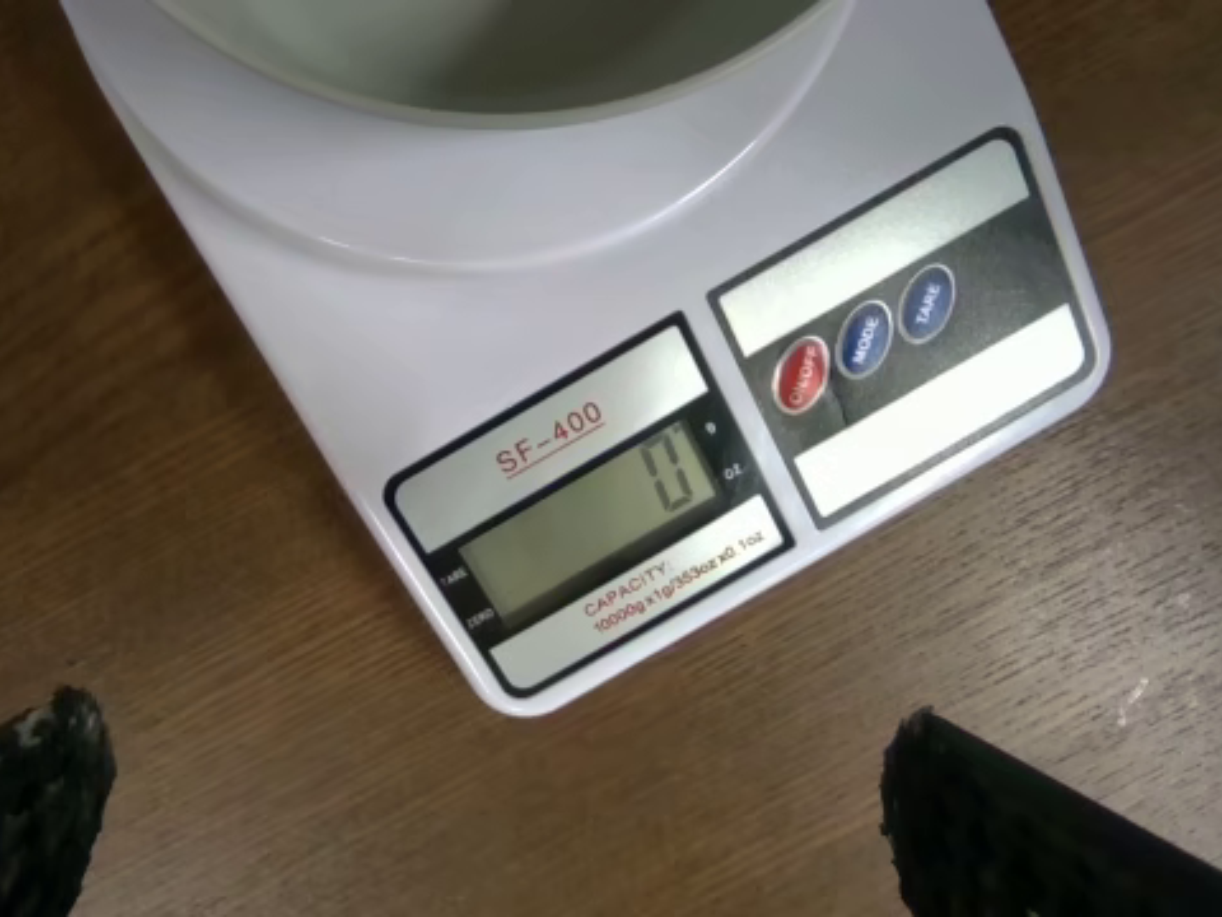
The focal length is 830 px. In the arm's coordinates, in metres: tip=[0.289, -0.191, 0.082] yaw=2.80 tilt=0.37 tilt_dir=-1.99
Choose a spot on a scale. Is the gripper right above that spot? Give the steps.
Scale: at (655, 332)
Where the gripper would land: (496, 596)
Error right in the picture ≈ 0.030 m
Error up in the picture ≈ 0.053 m
Picture right, in the arm's axes = (cos(yaw), sin(yaw)) = (cos(2.80), sin(2.80)) = (-0.942, 0.335)
Picture up, in the arm's axes = (-sin(yaw), cos(yaw)) = (-0.335, -0.942)
Move = error right · picture right + error up · picture up = 0.030 · (-0.942, 0.335) + 0.053 · (-0.335, -0.942) = (-0.046, -0.040) m
Target = tip + move = (0.289, -0.191) + (-0.046, -0.040) = (0.243, -0.231) m
Length of the move = √((-0.046)² + (-0.040)²) = 0.061 m
Lined up (within 0.02 m)? 0.061 ≥ 0.02, so no
